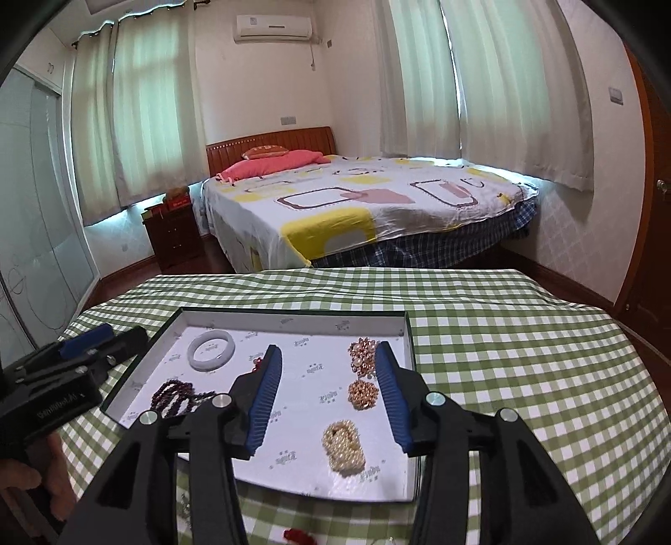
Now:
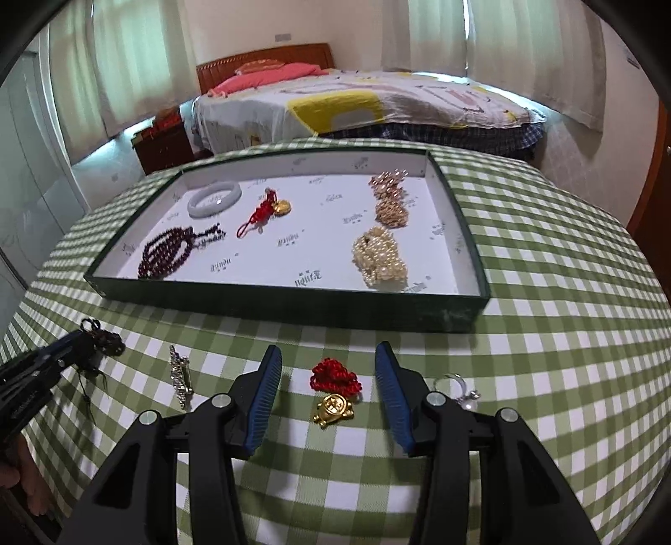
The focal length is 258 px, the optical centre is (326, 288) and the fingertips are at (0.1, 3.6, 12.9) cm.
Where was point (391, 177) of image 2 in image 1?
[367, 350]
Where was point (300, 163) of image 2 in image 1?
[287, 322]
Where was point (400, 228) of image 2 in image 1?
[369, 409]
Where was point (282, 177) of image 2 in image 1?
[272, 333]
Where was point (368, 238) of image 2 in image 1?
[335, 430]
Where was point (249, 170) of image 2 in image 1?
[241, 321]
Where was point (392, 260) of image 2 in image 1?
[350, 458]
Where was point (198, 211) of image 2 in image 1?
[197, 364]
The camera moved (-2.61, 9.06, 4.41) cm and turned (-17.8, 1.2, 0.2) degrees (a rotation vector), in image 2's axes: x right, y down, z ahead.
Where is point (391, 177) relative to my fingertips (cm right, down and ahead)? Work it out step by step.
In image 1: (367, 350)
Lens distortion: too large to triangulate
Depth by eye ≈ 23.6 cm
Right of the camera ≈ 6.5 cm
Down from the camera ≈ -11.2 cm
From the fingertips = (right, down, depth) - fingertips = (6.5, -11.2, 23.6) - (0.1, 3.6, 12.9) = (6.4, -14.8, 10.7) cm
Between the fingers? no
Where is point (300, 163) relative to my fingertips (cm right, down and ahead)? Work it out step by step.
In image 1: (287, 322)
Lens distortion: too large to triangulate
Depth by eye ≈ 27.8 cm
Right of the camera ≈ -3.1 cm
Down from the camera ≈ -14.8 cm
From the fingertips = (right, down, depth) - fingertips = (-3.1, -14.8, 27.8) - (0.1, 3.6, 12.9) = (-3.2, -18.4, 14.9) cm
Between the fingers? no
